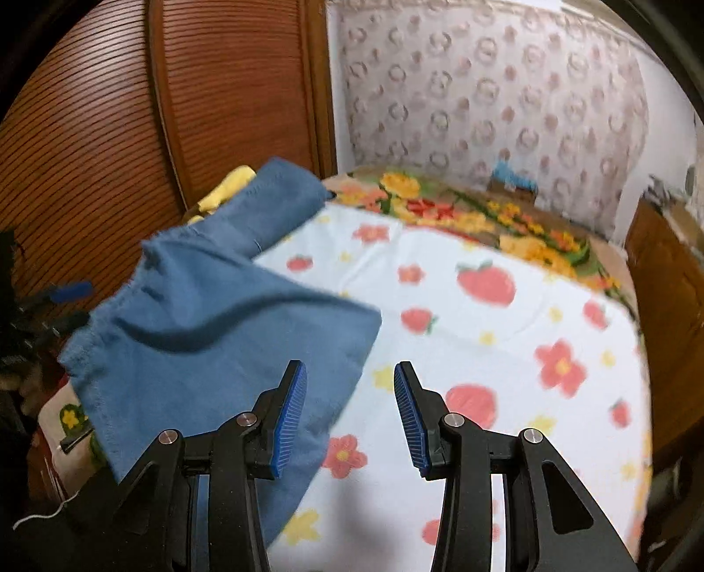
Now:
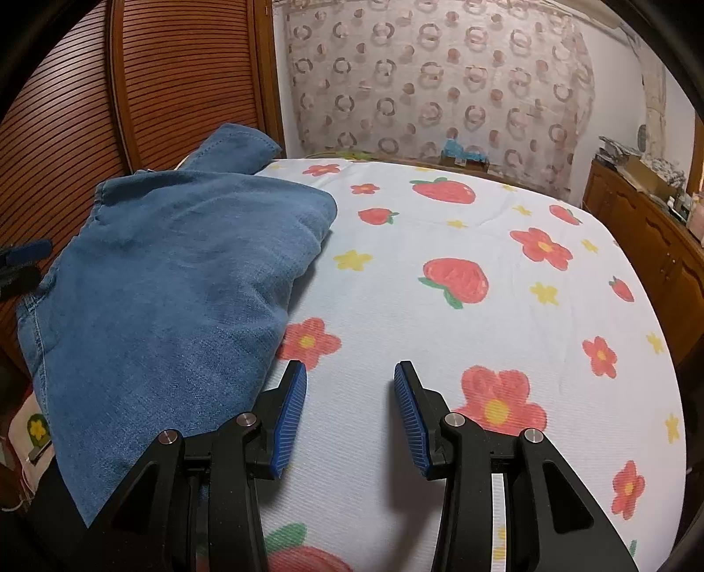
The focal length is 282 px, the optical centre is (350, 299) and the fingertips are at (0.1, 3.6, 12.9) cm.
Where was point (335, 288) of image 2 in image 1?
[370, 409]
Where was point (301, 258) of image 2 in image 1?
[344, 396]
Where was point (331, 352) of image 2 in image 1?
[359, 467]
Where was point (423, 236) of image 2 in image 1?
[455, 354]
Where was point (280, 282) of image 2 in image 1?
[326, 422]
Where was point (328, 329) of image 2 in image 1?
[359, 447]
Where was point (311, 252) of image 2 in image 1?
[353, 382]
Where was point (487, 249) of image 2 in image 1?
[508, 372]
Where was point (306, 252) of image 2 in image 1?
[349, 388]
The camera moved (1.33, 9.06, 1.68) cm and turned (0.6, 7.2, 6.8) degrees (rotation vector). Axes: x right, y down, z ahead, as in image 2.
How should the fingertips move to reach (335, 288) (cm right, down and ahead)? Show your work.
Match in image 1: (370, 409)
Lens distortion: small
With the camera's turn undone = (370, 409) rotated by (-0.6, -7.2, -6.8) degrees = (348, 411)
Shift in y = 411 − 288 = 123 px
Pixels from centre = 411 − 299 = 112 px
Depth = (focal length × move down − pixels from centre × move ahead) ÷ shift = (282 × 9.06 − 112 × 1.68) ÷ 123 = (2554.92 − 188.16) ÷ 123 = 2366.76 ÷ 123 = 19.2 cm
Right of the camera = (x − centre x) × depth ÷ focal length = (335 − 350) × 19.2 ÷ 282 = -1.0 cm
Down from the camera = (y − centre y) × depth ÷ focal length = (288 − 299) × 19.2 ÷ 282 = -0.7 cm
Offset = (right, down, depth) − fingertips = (-1.0, -0.7, 19.2) − (0.1, 3.6, 12.9) = (-1.1, -4.3, 6.3) cm
Between the fingers? no
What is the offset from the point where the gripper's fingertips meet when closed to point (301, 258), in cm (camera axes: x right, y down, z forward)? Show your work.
Match in image 1: (344, 396)
Lens distortion: small
With the camera's turn undone = (344, 396) rotated by (-0.6, -7.2, -6.8) degrees = (320, 402)
Shift in y = 402 − 258 = 144 px
Pixels from centre = 402 − 299 = 103 px
Depth = (focal length × move down − pixels from centre × move ahead) ÷ shift = (282 × 9.06 − 103 × 1.68) ÷ 144 = (2554.92 − 173.04) ÷ 144 = 2381.88 ÷ 144 = 16.5 cm
Right of the camera = (x − centre x) × depth ÷ focal length = (301 − 350) × 16.5 ÷ 282 = -2.9 cm
Down from the camera = (y − centre y) × depth ÷ focal length = (258 − 299) × 16.5 ÷ 282 = -2.4 cm
Offset = (right, down, depth) − fingertips = (-2.9, -2.4, 16.5) − (0.1, 3.6, 12.9) = (-3.0, -6.0, 3.6) cm
Between the fingers? no
